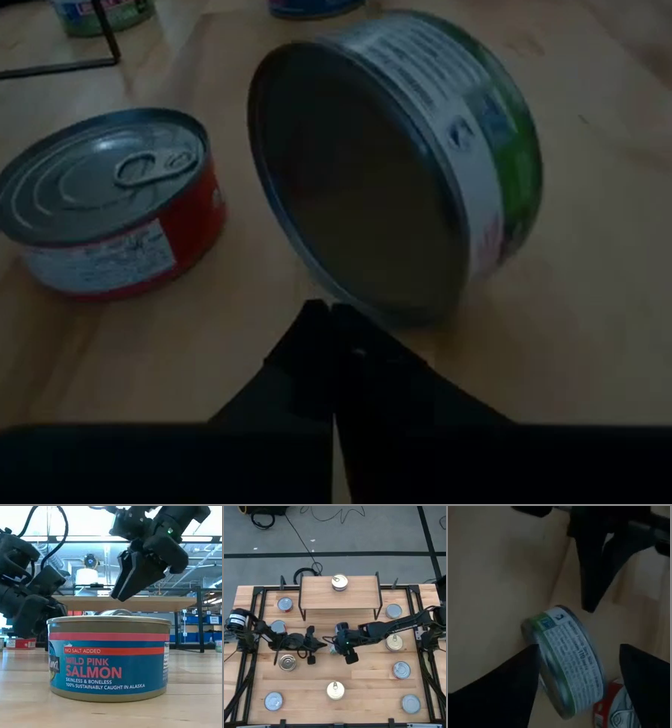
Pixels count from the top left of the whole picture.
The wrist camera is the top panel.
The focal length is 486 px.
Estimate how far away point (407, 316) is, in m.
0.136
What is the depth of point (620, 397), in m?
0.126
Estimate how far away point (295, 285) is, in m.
0.170
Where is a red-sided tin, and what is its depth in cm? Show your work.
Position in the image: (113, 196)
Opposite edges: (21, 247), (211, 160)
Span in the image = √((211 - 21)² + (247 - 160)²) = 209 px
Real span ≈ 7.1 cm
Depth = focal length × real span / span in the image = 486 × 7.1 / 209 = 16.5 cm
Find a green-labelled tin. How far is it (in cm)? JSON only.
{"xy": [413, 160], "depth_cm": 10.0}
